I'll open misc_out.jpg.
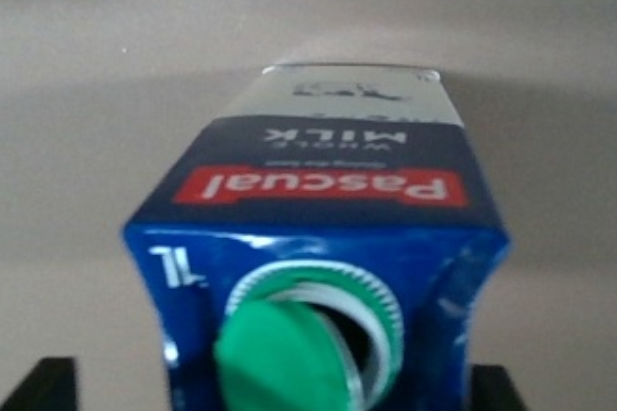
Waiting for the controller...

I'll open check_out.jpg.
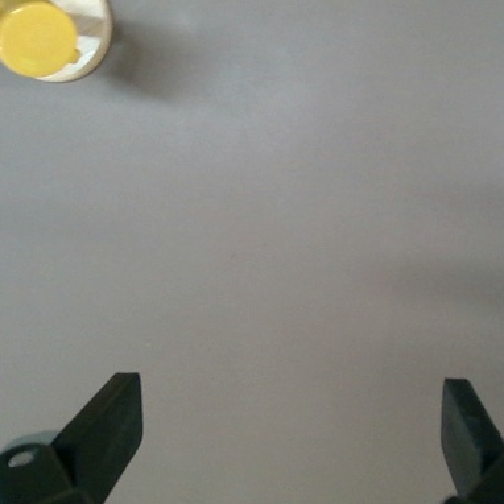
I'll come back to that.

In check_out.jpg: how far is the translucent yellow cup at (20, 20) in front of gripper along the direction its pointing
263 mm
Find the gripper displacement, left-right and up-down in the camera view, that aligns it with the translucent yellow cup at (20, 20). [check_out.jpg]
236 mm to the left, 195 mm up
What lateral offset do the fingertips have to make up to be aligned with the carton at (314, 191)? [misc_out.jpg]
10 mm to the right
